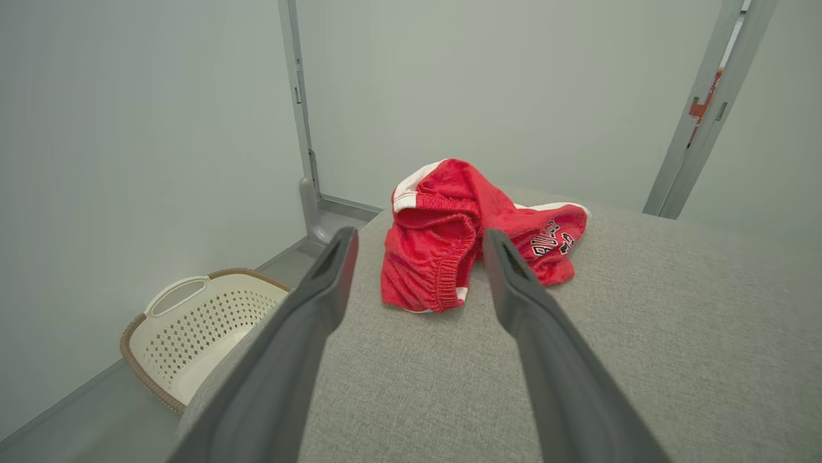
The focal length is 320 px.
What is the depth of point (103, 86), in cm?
42.7
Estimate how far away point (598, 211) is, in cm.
44.6
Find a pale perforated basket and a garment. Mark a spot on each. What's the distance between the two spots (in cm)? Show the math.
Pale perforated basket: pixel (178, 339), depth ≈ 58.6 cm
Garment: pixel (449, 203), depth ≈ 29.8 cm
Offset in the image plane ≈ 53.9 cm
Depth offset = 58.6 - 29.8 = 28.8 cm
Total distance = √(offset in the image plane² + depth offset²) = √(53.9² + 28.8²) = 61.1 cm
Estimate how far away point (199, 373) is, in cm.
60.2
